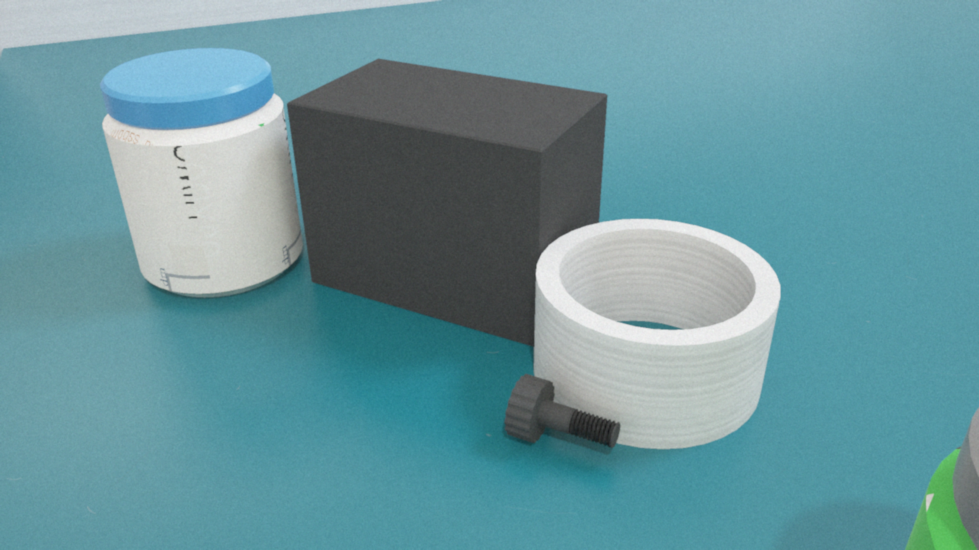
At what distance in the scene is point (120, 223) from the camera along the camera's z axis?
473mm

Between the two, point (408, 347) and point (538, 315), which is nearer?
point (538, 315)

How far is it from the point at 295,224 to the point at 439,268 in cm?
9.2

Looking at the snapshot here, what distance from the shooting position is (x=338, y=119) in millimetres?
359

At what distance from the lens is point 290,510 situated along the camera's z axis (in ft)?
0.950

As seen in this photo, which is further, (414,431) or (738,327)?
(414,431)

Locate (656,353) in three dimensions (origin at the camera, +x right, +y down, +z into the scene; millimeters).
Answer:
(58, 27, 292)

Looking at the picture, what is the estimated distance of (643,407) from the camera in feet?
1.000

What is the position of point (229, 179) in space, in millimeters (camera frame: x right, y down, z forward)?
(-116, -43, 375)

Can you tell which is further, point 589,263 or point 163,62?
point 163,62

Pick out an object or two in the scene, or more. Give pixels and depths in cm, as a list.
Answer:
- bolt [543, 413]: 30.9 cm

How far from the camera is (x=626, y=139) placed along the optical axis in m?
0.572

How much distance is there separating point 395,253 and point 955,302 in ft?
0.868

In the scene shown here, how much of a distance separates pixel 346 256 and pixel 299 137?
0.195 ft

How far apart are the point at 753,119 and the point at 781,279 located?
223 mm

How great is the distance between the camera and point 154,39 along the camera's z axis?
79.2 centimetres

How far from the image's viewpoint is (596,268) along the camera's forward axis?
14.41 inches

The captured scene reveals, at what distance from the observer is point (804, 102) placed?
63.0cm
